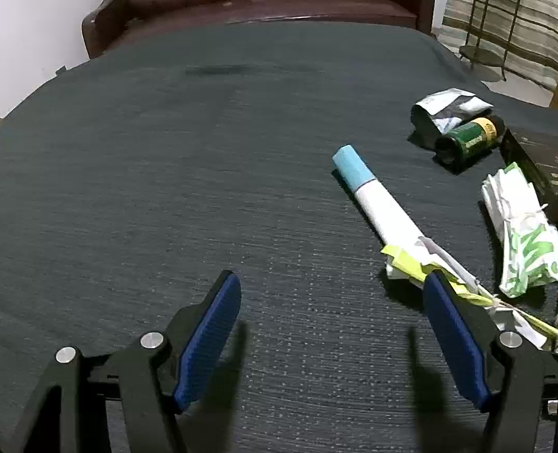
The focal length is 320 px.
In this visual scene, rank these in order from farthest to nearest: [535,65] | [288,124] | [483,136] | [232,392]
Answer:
[535,65]
[288,124]
[483,136]
[232,392]

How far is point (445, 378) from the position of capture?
0.368ft

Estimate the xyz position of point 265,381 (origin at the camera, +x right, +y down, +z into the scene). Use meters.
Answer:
(-0.008, 0.064, 0.123)

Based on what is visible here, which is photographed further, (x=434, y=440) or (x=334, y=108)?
(x=334, y=108)

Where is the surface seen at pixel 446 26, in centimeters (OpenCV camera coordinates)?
(106.3, -132.0, 160.9)

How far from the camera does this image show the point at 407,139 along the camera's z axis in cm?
21.0

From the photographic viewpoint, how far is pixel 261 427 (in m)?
0.11

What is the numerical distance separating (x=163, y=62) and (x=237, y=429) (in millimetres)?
403

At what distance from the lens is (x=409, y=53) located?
1.172 ft

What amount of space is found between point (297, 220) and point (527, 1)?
6.848 feet

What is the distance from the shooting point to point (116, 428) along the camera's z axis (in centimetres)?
10.9

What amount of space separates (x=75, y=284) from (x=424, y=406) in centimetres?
18.6

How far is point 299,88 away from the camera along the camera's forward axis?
265 millimetres

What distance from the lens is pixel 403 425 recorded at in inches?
4.07

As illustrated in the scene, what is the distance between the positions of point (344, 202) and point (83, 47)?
6.523 feet

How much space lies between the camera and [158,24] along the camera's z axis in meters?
1.36

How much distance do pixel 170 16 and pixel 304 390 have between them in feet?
6.18

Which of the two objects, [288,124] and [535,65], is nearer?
[288,124]

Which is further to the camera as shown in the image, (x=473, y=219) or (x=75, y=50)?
(x=75, y=50)

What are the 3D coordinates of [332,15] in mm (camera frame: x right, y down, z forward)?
(223, -1014, 1298)

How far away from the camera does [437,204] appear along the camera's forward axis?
6.73 inches

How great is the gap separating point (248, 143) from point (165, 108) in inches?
4.18

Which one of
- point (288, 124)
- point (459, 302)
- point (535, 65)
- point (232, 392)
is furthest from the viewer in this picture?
point (535, 65)
